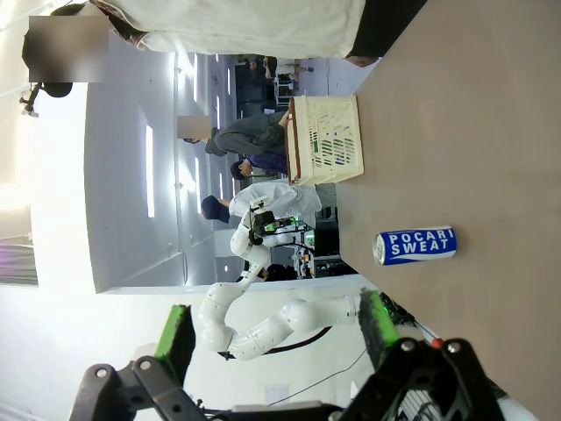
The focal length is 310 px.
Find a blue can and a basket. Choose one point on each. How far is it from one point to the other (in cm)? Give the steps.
Blue can: at (396, 247), depth ≈ 45.1 cm
Basket: at (324, 149), depth ≈ 91.2 cm
Gap across the image ≈ 25.0 cm
Depth gap = 91.2 - 45.1 = 46.1 cm
Total distance = sqrt(gap across the image^2 + depth gap^2) = sqrt(25.0^2 + 46.1^2) = 52.4 cm
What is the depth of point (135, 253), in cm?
286.6
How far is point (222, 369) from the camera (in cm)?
213.3
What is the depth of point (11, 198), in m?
2.243
